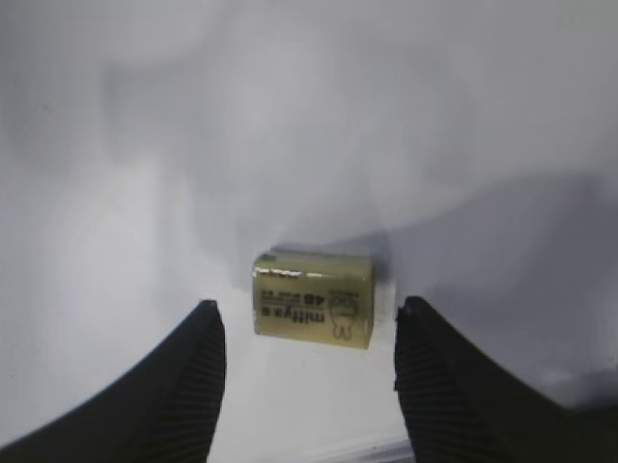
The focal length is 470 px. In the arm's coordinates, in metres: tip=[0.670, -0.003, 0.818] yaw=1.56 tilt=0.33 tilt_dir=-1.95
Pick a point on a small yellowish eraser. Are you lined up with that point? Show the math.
Small yellowish eraser: at (315, 300)
Going straight down, the gripper lands at: (306, 312)
Offset right in the image ≈ 0.004 m
Offset up in the image ≈ 0.008 m
Image right, in the arm's axes = (cos(yaw), sin(yaw)) = (cos(1.56), sin(1.56)) = (0.011, 1.000)
Image up, in the arm's axes = (-sin(yaw), cos(yaw)) = (-1.000, 0.011)
Move = offset right × image right + offset up × image up = 0.004 × (0.011, 1.000) + 0.008 × (-1.000, 0.011) = (-0.008, 0.004) m
Goal = tip + move = (0.670, -0.003) + (-0.008, 0.004) = (0.662, 0.001) m
Distance to move = √((-0.008)² + 0.004²) = 0.009 m
Lined up (within 0.02 m)? 0.009 < 0.02, so yes
